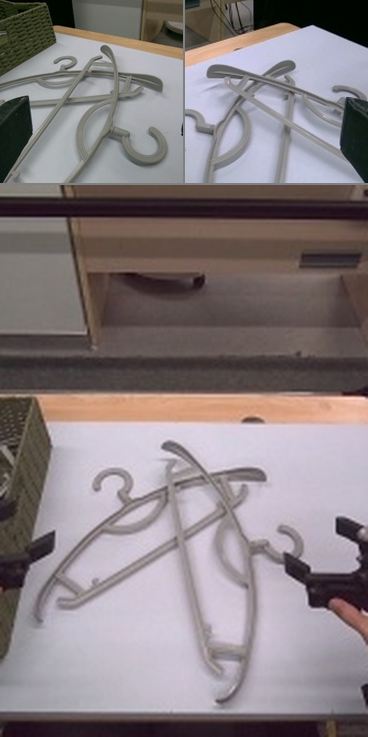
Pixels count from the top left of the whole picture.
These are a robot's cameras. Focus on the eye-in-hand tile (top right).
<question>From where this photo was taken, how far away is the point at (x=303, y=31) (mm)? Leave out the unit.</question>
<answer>693</answer>
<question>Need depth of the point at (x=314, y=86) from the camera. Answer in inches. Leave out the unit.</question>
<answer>18.7</answer>
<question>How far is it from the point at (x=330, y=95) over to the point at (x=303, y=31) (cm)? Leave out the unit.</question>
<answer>29.4</answer>
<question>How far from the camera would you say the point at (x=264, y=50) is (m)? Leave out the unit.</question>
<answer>0.569</answer>
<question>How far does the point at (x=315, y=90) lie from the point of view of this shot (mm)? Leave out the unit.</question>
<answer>464</answer>
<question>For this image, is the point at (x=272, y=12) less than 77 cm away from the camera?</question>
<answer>No.</answer>
